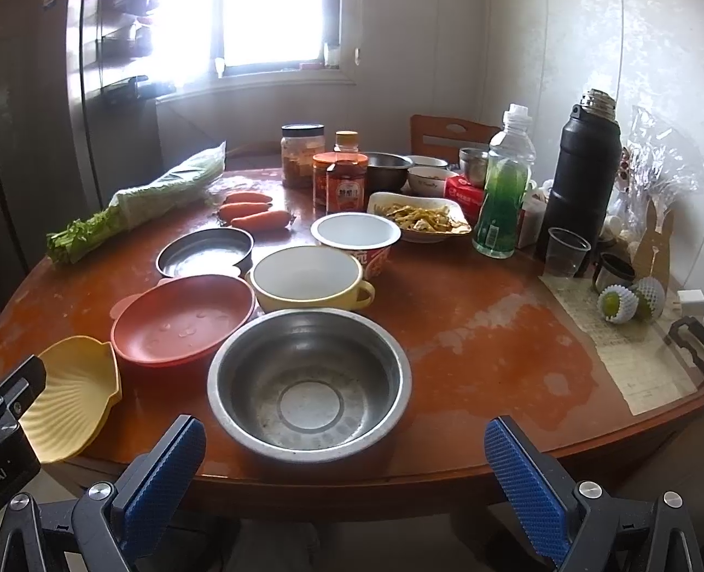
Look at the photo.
> For the large steel bowl at pixel (x=310, y=384) and the yellow two-handled bowl at pixel (x=308, y=278), which is farther from the camera?
Comparing the yellow two-handled bowl at pixel (x=308, y=278) and the large steel bowl at pixel (x=310, y=384), the more distant object is the yellow two-handled bowl.
> How far is the green bottle at pixel (x=505, y=193) from me, looking through this camera?
The estimated depth of the green bottle at pixel (x=505, y=193) from the camera is 436 mm.
> Give me the range from the camera to the plastic cup at pixel (x=565, y=253).
Measured from the camera, the plastic cup at pixel (x=565, y=253) is 397 mm away.
